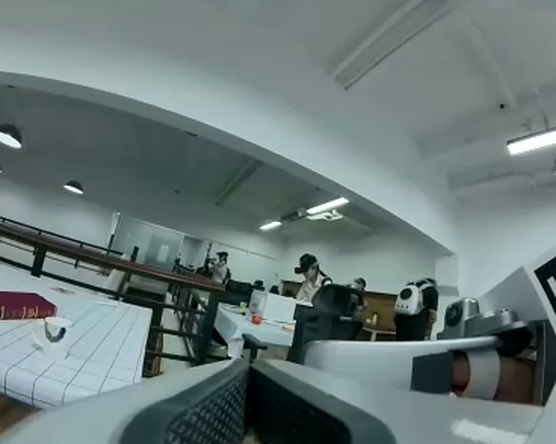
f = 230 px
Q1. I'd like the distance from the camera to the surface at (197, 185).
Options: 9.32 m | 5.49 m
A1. 5.49 m

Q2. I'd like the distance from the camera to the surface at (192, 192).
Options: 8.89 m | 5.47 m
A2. 5.47 m

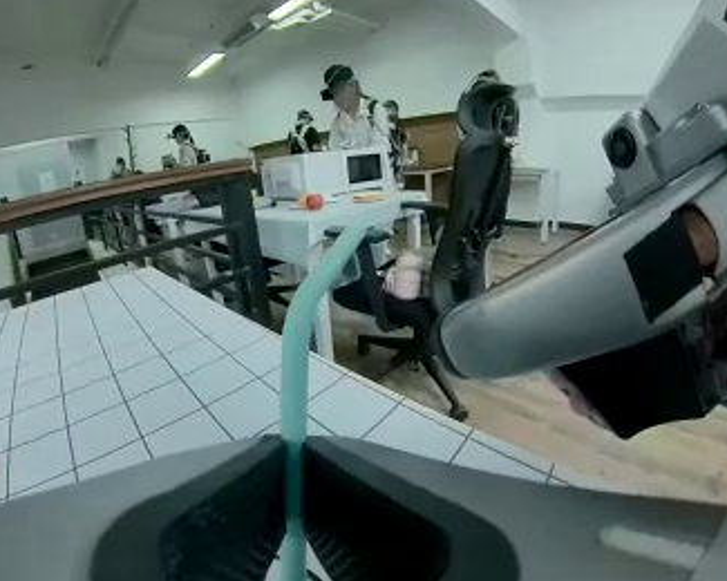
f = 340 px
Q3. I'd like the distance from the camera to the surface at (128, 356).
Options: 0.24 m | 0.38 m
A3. 0.38 m

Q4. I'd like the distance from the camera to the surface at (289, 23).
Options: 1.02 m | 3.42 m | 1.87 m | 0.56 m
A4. 3.42 m

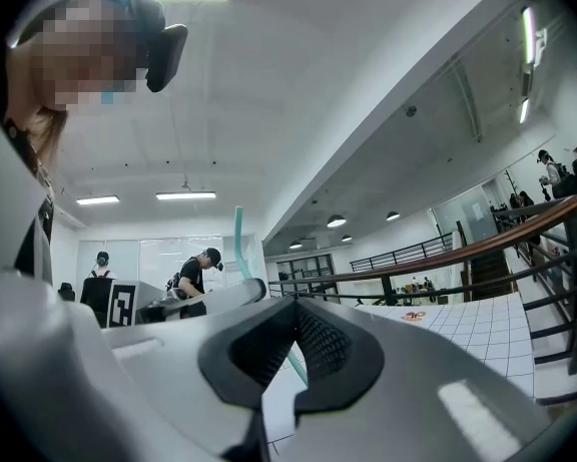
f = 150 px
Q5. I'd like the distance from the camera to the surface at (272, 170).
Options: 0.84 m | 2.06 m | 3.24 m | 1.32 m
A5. 3.24 m

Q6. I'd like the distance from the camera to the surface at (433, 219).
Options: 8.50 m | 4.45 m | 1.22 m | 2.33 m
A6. 4.45 m

